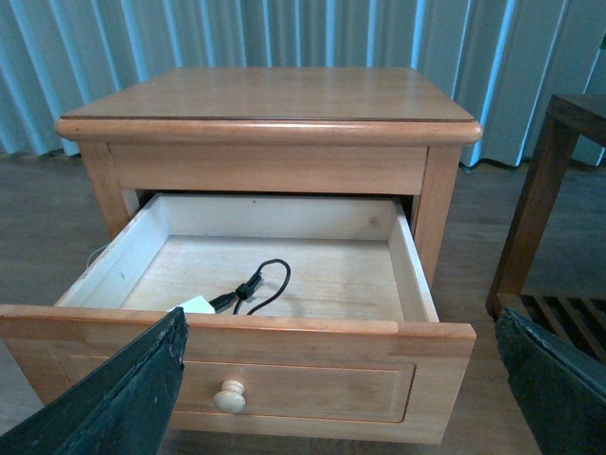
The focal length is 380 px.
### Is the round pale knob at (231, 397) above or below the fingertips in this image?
Below.

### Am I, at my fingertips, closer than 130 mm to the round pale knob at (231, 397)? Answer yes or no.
No.

